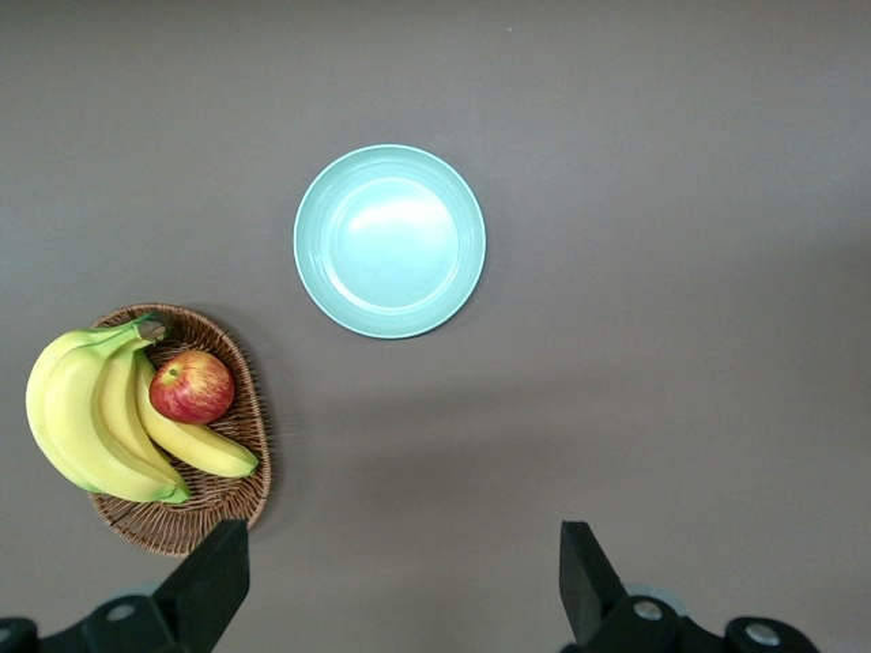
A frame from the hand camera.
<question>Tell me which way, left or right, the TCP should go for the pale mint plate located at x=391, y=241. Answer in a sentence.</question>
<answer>Aligning the TCP with the pale mint plate located at x=391, y=241 requires a shift to the left.</answer>
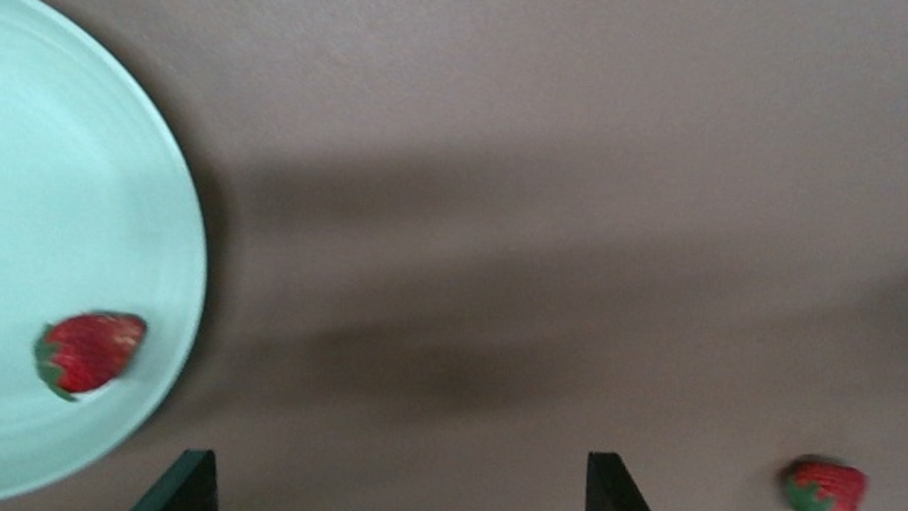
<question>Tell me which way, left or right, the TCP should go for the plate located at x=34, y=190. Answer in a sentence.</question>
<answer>Aligning the TCP with the plate located at x=34, y=190 requires a shift to the left.</answer>
